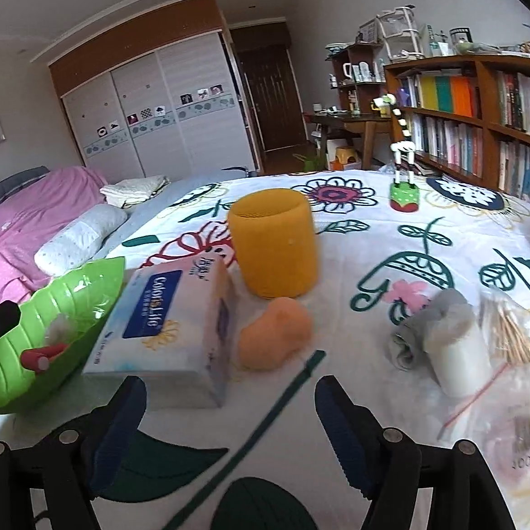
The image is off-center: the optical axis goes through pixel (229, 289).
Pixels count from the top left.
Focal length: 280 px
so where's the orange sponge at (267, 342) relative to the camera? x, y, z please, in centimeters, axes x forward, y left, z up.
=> (17.8, -2.2, -2.4)
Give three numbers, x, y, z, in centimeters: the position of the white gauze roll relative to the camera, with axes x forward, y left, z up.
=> (11.3, -11.9, -2.3)
